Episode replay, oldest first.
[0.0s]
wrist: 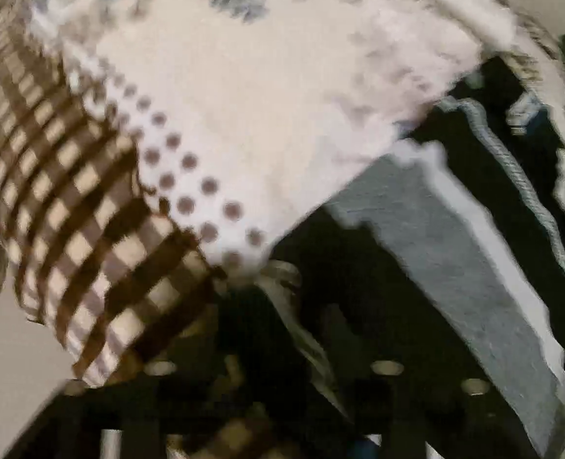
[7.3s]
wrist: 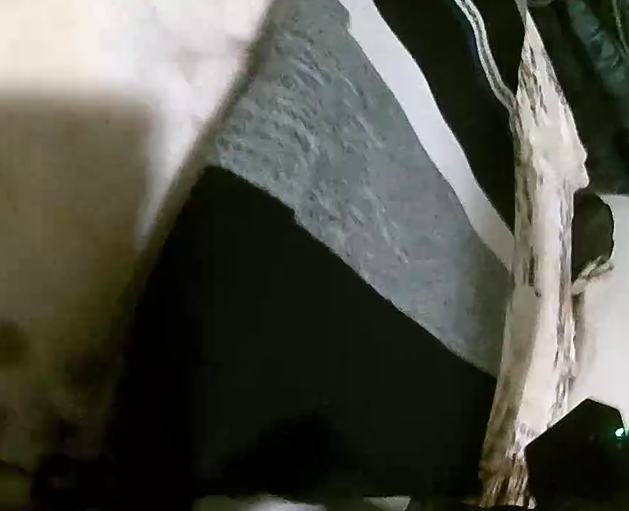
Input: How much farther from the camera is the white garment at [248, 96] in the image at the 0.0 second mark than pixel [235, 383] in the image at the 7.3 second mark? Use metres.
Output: 0.085m
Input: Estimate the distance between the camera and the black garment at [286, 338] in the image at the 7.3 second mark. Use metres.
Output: approximately 0.117m
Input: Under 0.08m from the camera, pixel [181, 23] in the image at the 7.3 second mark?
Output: no
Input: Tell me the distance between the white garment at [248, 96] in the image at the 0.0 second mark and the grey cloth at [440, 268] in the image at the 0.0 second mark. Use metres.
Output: approximately 0.174m
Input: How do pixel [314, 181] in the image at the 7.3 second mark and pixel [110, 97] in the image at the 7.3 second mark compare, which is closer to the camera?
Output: pixel [110, 97] in the image at the 7.3 second mark
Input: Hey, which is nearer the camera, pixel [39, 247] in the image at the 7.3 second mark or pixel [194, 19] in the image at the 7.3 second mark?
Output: pixel [39, 247] in the image at the 7.3 second mark
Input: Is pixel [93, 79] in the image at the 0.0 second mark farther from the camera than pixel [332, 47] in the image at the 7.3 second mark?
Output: yes
